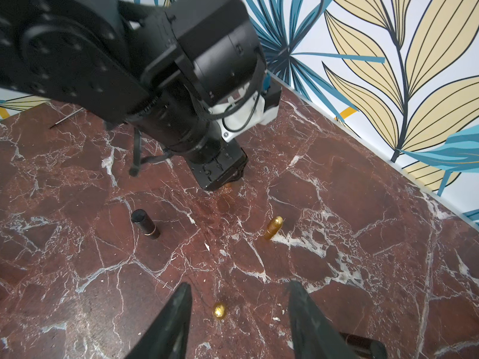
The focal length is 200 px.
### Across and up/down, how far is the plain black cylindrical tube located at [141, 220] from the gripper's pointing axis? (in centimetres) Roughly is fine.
Left: 13 centimetres / down: 8 centimetres.

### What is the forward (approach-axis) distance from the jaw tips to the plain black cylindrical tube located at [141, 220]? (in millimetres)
~152 millimetres.

